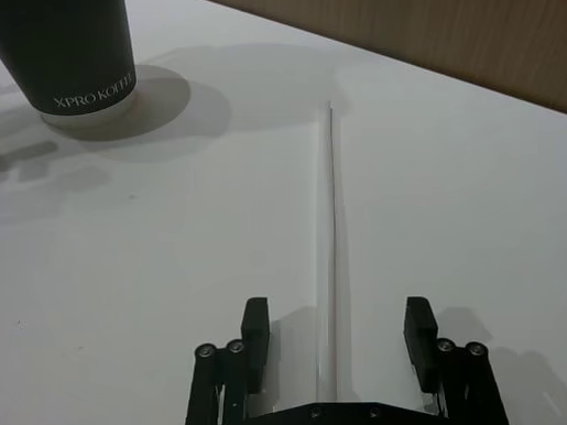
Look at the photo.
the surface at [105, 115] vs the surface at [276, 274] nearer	the surface at [276, 274]
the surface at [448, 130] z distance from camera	278 millimeters
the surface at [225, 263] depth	207 millimeters
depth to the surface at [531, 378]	166 millimeters
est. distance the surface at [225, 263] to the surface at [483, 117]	202 millimeters
